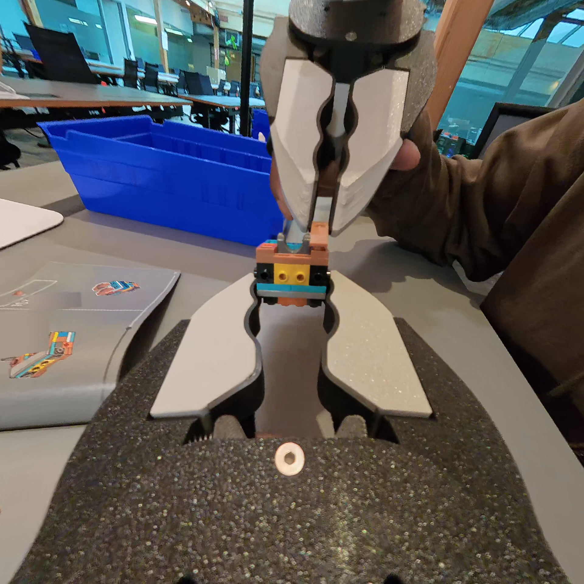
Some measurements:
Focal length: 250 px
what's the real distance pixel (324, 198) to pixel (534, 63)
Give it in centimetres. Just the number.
535.2

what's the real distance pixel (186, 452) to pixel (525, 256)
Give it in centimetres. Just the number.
36.6

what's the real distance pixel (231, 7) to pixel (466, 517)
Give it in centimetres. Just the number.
732.2

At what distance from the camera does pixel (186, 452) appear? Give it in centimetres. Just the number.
5.1

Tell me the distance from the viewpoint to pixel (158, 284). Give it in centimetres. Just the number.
24.8

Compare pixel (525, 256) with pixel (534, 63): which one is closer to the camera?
pixel (525, 256)

